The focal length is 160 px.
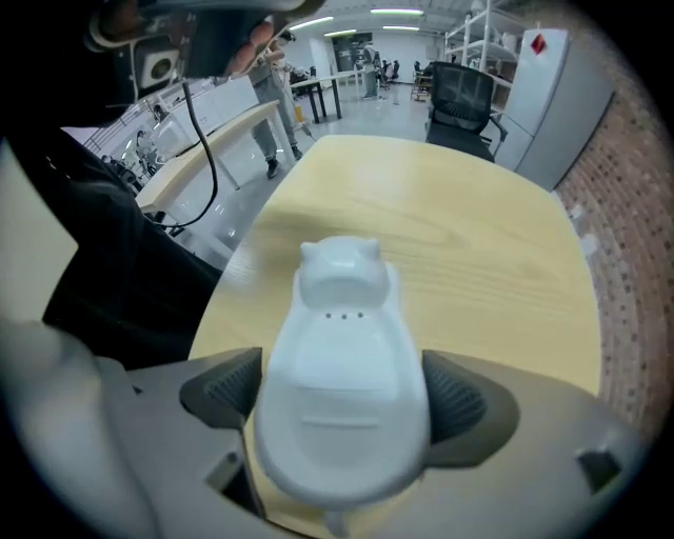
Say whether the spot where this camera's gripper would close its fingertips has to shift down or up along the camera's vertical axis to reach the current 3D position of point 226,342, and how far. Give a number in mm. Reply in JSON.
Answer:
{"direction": "down", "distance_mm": 29}

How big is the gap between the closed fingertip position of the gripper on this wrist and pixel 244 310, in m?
0.121

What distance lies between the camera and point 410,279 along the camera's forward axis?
157mm

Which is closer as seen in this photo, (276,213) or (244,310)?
(244,310)

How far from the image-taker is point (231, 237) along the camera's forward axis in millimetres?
1238

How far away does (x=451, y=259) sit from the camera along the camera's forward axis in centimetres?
15.7

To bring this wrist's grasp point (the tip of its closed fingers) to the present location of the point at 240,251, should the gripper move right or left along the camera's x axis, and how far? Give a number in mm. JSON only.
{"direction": "left", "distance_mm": 133}

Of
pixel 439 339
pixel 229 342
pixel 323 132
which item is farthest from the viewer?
pixel 323 132

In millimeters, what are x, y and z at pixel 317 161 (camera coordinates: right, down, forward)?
(-40, -205, 256)

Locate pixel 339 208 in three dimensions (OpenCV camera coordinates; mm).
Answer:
(1, -86, 205)

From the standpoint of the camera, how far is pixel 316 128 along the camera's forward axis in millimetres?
1706

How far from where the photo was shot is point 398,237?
0.177 metres

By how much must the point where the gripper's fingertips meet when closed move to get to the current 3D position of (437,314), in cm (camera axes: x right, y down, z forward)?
(10.3, -1.2, 3.3)

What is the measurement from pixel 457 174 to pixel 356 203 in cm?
18.8

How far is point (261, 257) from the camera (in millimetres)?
194

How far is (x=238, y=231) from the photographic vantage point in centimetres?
125.1

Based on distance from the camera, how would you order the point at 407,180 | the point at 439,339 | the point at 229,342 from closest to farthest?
the point at 439,339, the point at 229,342, the point at 407,180

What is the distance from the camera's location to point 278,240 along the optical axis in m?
0.200

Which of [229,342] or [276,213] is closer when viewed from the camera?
[229,342]

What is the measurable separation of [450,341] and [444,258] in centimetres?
8.9

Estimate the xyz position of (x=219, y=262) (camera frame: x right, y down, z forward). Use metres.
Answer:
(-1.007, -0.085, 1.153)

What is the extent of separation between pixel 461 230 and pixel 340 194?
17.0cm

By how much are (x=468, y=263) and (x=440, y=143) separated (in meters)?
1.108

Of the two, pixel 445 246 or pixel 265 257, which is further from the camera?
pixel 265 257

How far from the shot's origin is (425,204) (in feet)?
0.618

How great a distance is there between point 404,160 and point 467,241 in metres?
0.175

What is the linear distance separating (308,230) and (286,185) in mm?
111
